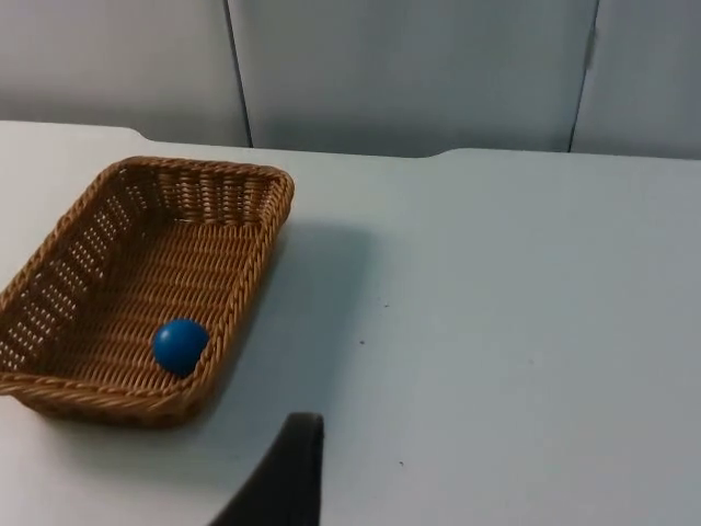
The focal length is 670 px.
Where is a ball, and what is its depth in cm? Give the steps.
Location: (180, 345)
Edges: (165, 371), (191, 319)
Size in pixels = sqrt((191 - 165)**2 + (371 - 319)**2) = 58 px
Physical size ~ 4.3 cm
Distance from the camera = focal length * physical size / size in pixels = 670 * 4.3 / 58 = 49.7 cm
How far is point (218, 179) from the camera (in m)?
0.630
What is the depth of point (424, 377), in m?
0.505
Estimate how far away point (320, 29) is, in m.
0.762
